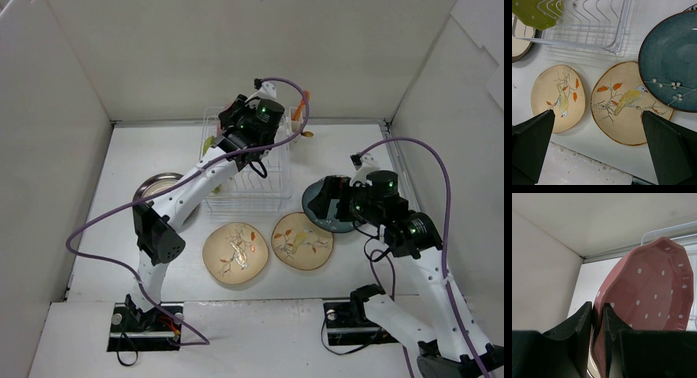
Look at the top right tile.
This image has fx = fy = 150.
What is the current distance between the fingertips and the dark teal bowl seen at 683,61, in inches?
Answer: 10.6 in
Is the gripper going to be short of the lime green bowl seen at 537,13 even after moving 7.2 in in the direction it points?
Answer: yes
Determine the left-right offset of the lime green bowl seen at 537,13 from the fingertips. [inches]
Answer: left 6.6 in
